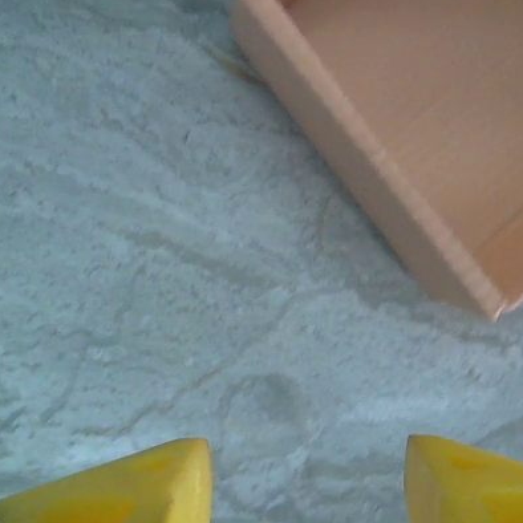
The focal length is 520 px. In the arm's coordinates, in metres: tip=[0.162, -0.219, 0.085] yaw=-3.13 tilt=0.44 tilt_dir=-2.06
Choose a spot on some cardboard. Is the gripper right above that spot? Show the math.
Cardboard: at (497, 100)
Going straight down, the gripper lands at: (255, 368)
Gap right in the image ≈ 0.080 m
Gap up in the image ≈ 0.085 m
Image right, in the arm's axes = (cos(yaw), sin(yaw)) = (cos(-3.13), sin(-3.13)) = (-1.000, -0.012)
Image up, in the arm's axes = (-sin(yaw), cos(yaw)) = (0.012, -1.000)
Move = gap right × image right + gap up × image up = 0.080 × (-1.000, -0.012) + 0.085 × (0.012, -1.000) = (-0.079, -0.086) m
New position = tip + move = (0.162, -0.219) + (-0.079, -0.086) = (0.083, -0.305) m
Length of the move = √((-0.079)² + (-0.086)²) = 0.117 m
Lined up (within 0.02 m)? 0.117 ≥ 0.02, so no
